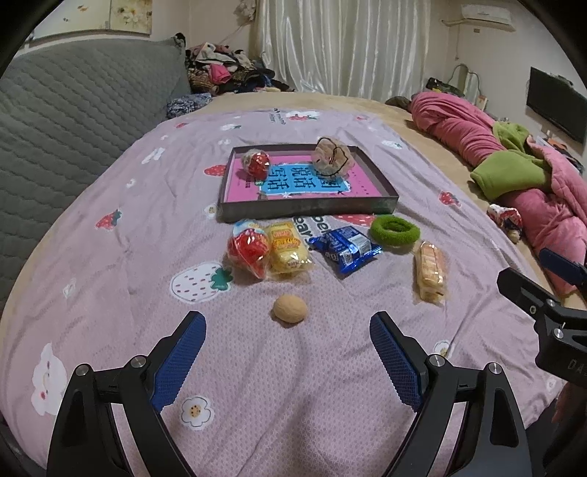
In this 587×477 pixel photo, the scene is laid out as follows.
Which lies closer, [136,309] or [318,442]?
[318,442]

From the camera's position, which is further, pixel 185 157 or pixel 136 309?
pixel 185 157

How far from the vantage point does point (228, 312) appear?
0.229 m

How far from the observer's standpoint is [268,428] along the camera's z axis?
0.149 meters

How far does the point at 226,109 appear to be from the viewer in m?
0.944

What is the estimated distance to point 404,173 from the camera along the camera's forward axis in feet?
1.585

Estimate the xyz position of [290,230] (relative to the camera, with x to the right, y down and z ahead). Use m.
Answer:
(0.000, -0.027, 0.292)

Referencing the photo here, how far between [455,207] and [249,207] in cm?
42.1

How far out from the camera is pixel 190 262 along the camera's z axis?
275mm

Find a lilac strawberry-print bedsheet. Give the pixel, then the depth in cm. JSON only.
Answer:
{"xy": [110, 264], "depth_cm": 26.0}

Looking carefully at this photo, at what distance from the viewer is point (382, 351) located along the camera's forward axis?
9.6 cm

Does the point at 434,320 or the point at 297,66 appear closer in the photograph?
the point at 434,320

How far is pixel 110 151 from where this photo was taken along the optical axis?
56.5 cm

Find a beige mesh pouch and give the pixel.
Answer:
[332, 156]

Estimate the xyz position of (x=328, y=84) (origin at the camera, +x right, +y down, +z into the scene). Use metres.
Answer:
(0.439, -1.910, 2.046)

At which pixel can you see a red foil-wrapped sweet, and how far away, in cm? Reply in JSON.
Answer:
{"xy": [258, 163], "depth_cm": 40.6}

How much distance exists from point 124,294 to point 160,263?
0.067m

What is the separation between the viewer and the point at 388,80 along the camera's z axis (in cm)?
207.4

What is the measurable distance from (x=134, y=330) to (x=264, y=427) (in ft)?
0.567

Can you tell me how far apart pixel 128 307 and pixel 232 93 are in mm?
1814
